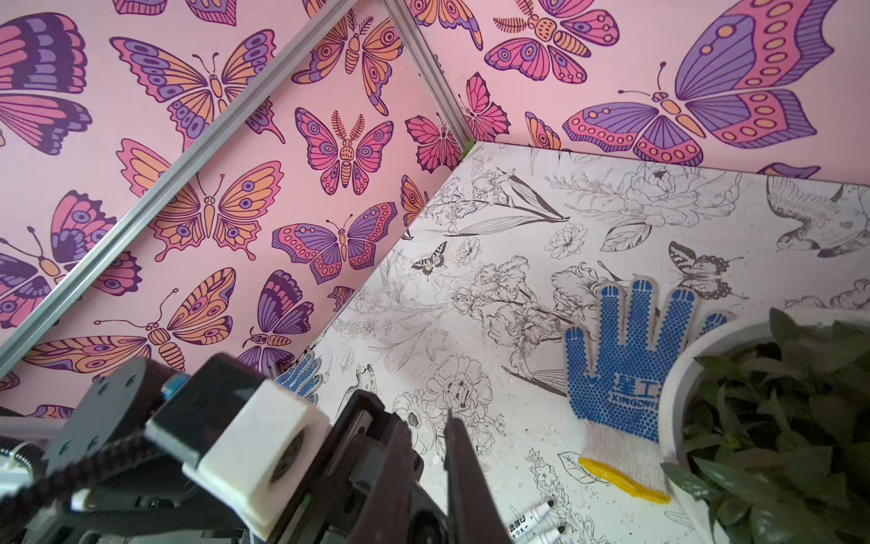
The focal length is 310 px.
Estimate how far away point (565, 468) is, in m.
0.333
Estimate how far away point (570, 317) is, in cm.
41.5
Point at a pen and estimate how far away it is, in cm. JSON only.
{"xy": [530, 518], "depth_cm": 32.0}
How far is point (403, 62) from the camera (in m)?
0.676
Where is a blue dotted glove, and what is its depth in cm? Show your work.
Location: (614, 391)
Opposite edges: (600, 423), (643, 278)
Span in the image = sqrt((643 - 600)^2 + (423 - 278)^2) = 151 px
Physical span ≈ 17.4 cm
Depth = focal length * physical span / span in the image = 310 * 17.4 / 151 = 35.7 cm
